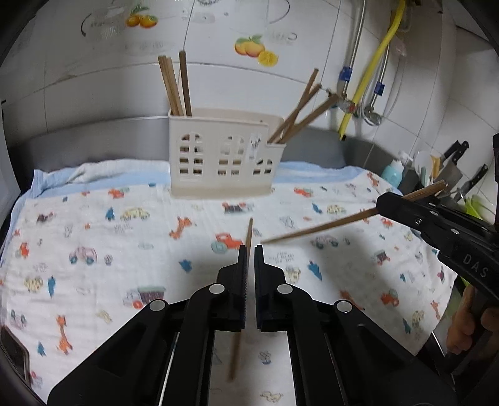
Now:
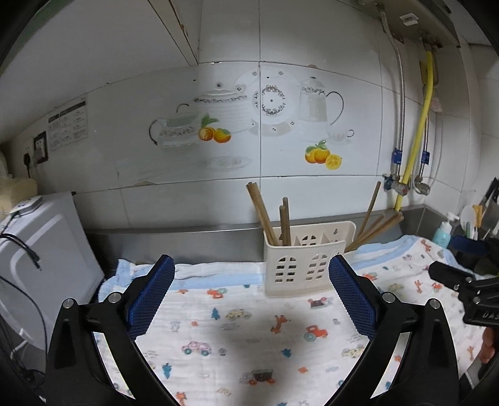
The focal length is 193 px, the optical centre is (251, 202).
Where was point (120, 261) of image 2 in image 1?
[35, 172]
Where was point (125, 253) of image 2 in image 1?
[41, 162]
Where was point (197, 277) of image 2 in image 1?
[103, 178]
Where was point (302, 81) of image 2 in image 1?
out of view
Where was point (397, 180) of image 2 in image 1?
[343, 98]
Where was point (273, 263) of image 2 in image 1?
[176, 142]
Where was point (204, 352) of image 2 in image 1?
[89, 260]
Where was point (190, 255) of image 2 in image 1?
[100, 155]
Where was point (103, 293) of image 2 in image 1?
[15, 209]
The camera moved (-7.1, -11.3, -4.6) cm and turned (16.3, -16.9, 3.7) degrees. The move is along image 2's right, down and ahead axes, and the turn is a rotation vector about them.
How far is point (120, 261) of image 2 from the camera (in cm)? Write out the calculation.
In image 1: (35, 172)
Lens distortion: too large to triangulate
Depth ≈ 40.1 cm
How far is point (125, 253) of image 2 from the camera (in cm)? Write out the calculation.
In image 1: (41, 162)
Lens distortion: too large to triangulate
Depth ≈ 40.7 cm
